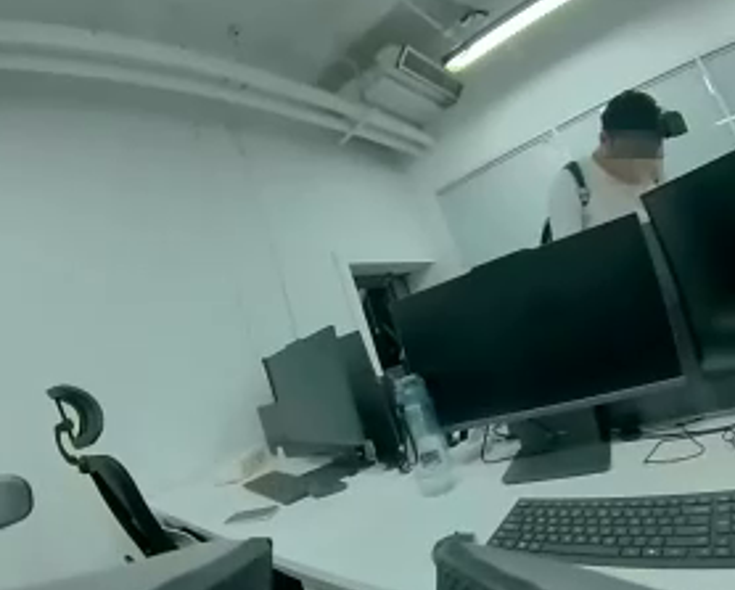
Input: Would you say the surface at <268, 501> or the surface at <305, 530> is farther from the camera? Use a full sentence.
Output: Of the pair the surface at <268, 501> and the surface at <305, 530>, the one farther out is the surface at <268, 501>.
Input: How far apart, point to point, are the surface at <175, 56> and the surface at <278, 83>, in cm? No need to be exact. Use a full sentence.
Output: The straight-line distance between the surface at <175, 56> and the surface at <278, 83> is 68 centimetres.
Input: In the actual world, the surface at <305, 530> is how far from the surface at <268, 501>, in cm? No need to be exact. Use a full sentence.
Output: From the surface at <305, 530> to the surface at <268, 501> it is 33 centimetres.
Input: The surface at <212, 297> and the surface at <625, 30>: distance, in cm? No need to be exact. Use a full sentence.
Output: Measured point to point, the surface at <212, 297> and the surface at <625, 30> are 344 centimetres apart.
Input: For this image, determine the depth of the surface at <175, 56>. Use cm. No need to be exact. Use a full sentence.
Output: The distance from the camera to the surface at <175, 56> is 187 centimetres.
Input: depth of the surface at <255, 318>
Use cm. No need to be exact. Use a full sentence.
Output: As far as I can tell, the surface at <255, 318> is 220 centimetres from the camera.
Input: From the camera's point of view, which is nearer: the surface at <212, 297> or the surface at <625, 30>? Use a full sentence.
Output: Of the surface at <212, 297> and the surface at <625, 30>, the lower depth value goes to the surface at <212, 297>.
Input: Range to the surface at <278, 83>, in cm? No need to be exact. Use a full sentence.
Output: Looking through the camera, the surface at <278, 83> is about 239 centimetres away.
